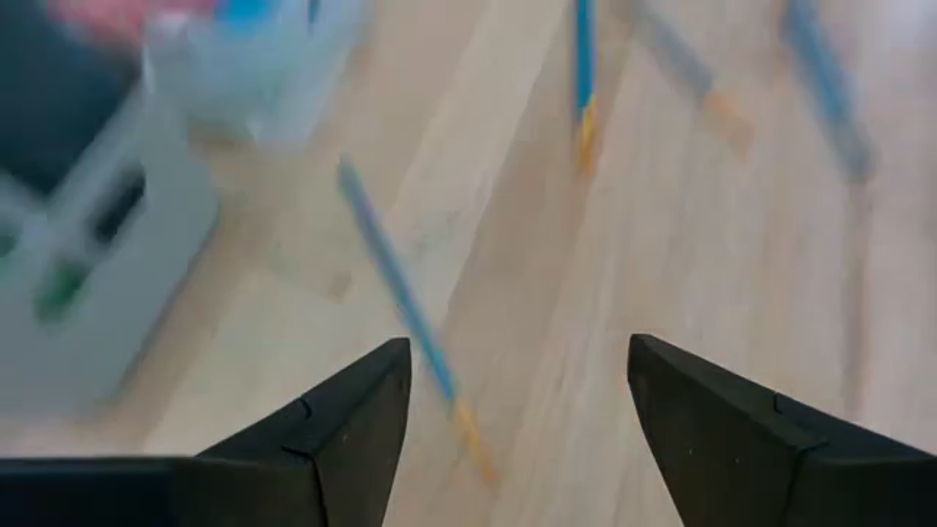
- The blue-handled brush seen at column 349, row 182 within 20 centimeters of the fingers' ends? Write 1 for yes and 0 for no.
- 1
